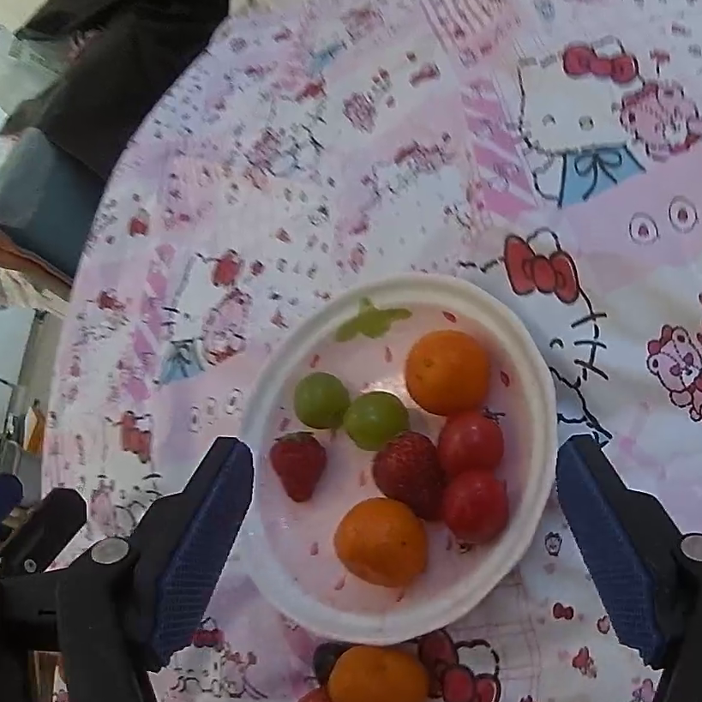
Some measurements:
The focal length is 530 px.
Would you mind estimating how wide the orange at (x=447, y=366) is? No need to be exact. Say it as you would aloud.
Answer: four centimetres
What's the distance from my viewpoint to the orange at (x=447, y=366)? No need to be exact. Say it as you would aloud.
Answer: twenty-five centimetres
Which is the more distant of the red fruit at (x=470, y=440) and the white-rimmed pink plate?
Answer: the white-rimmed pink plate
